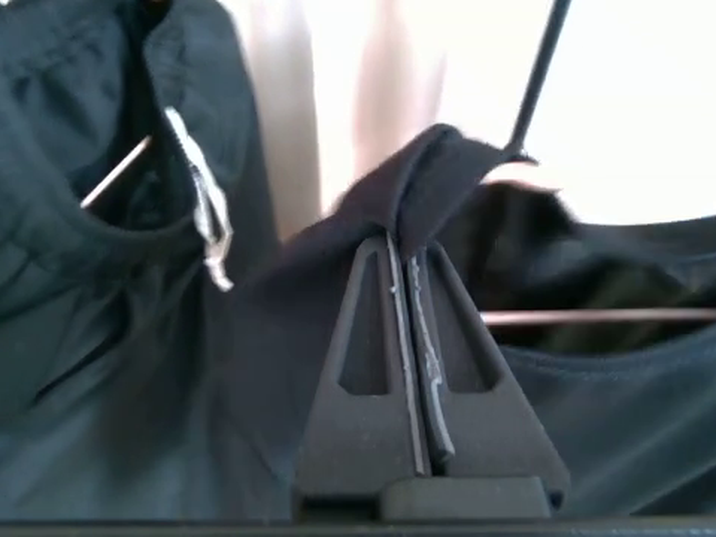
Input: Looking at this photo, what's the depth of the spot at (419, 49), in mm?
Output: 630 millimeters
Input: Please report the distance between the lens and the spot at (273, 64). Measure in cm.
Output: 57.2 centimeters
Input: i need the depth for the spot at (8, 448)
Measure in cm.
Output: 30.1 centimeters
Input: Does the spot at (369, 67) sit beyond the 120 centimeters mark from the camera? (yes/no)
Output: no
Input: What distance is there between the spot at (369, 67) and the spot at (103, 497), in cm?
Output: 55.0 centimeters
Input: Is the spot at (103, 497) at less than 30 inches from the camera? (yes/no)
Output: yes
